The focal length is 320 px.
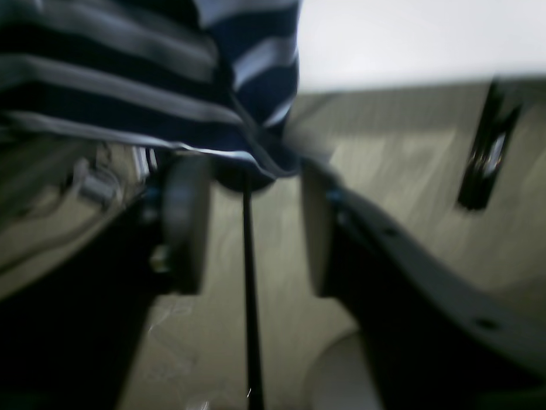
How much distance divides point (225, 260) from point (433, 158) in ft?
2.307

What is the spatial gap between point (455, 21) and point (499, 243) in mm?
1172

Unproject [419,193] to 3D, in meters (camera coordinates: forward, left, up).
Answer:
(1.016, -0.448, 0.035)

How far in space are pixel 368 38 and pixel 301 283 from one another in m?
1.049

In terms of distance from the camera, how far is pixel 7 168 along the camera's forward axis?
303 millimetres

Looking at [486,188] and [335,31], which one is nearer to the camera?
[335,31]

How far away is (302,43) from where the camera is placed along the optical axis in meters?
0.157

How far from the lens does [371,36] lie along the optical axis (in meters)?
0.159

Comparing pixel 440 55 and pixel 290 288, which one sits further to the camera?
pixel 290 288

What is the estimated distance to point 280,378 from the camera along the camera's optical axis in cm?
137.1

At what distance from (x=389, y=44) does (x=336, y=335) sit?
4.173ft

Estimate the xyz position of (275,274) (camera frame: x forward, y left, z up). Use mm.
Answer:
(1117, -7, -241)

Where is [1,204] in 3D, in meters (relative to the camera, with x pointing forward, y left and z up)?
(0.299, 0.269, 0.000)

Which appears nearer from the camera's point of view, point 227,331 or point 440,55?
point 440,55

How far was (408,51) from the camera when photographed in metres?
0.164

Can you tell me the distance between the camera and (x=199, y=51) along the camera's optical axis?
153 mm

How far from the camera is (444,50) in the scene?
16.5 centimetres

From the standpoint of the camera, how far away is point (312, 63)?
161 millimetres

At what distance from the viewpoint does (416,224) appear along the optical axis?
3.495ft

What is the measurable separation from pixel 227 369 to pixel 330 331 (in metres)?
0.443

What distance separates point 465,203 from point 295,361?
874 millimetres
